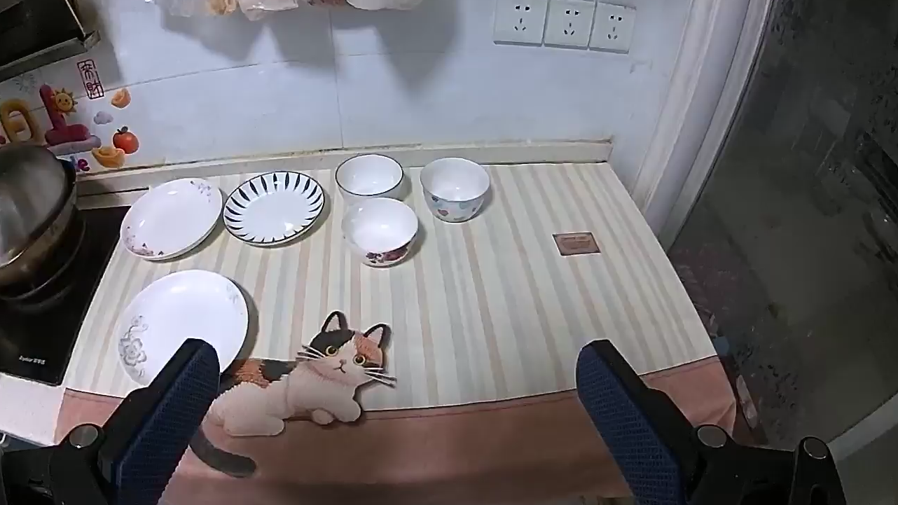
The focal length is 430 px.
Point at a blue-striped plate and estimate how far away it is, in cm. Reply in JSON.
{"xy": [274, 207], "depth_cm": 74.8}
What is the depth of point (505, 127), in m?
0.789
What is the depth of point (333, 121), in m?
0.761
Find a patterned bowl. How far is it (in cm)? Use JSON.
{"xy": [454, 188], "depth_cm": 74.0}
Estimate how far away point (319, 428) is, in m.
0.465
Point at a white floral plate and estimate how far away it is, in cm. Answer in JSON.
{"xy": [171, 218], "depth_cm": 74.0}
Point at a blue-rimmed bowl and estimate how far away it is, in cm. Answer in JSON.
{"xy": [369, 178], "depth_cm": 73.7}
